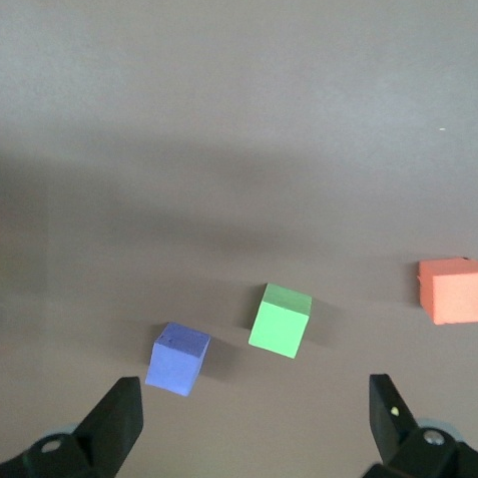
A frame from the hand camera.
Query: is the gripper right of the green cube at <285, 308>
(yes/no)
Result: No
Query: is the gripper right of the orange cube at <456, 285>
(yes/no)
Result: No
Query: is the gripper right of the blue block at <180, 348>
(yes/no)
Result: Yes
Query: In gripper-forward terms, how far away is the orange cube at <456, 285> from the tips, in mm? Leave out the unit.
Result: 257
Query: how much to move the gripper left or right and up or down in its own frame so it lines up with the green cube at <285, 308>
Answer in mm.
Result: right by 17, down by 54
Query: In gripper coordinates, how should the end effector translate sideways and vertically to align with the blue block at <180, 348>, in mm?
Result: left by 112, down by 113
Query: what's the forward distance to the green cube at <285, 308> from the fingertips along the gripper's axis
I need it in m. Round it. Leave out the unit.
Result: 0.28
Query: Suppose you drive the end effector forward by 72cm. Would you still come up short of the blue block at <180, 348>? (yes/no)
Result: No
